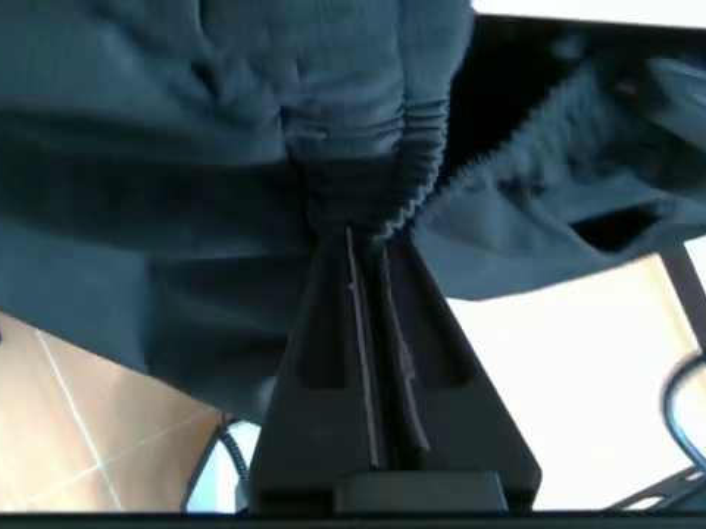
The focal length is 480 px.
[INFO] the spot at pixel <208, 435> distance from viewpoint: 1103 mm
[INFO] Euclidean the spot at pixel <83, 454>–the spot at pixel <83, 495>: 88 mm
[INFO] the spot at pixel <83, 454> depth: 1024 mm
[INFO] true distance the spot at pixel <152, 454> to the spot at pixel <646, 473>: 1373 mm
